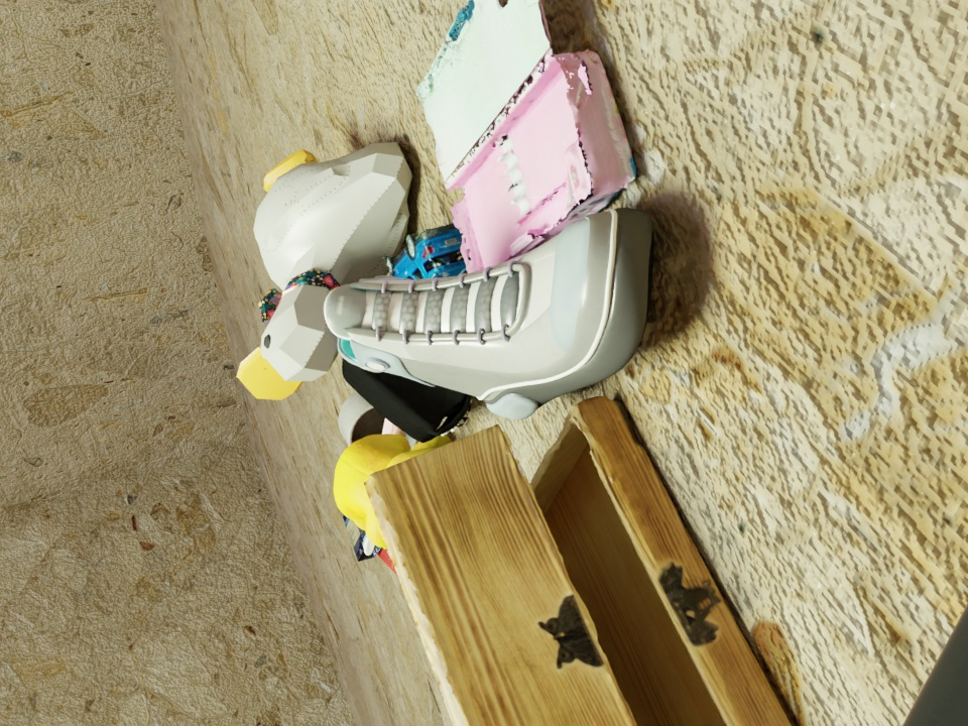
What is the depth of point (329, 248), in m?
0.808
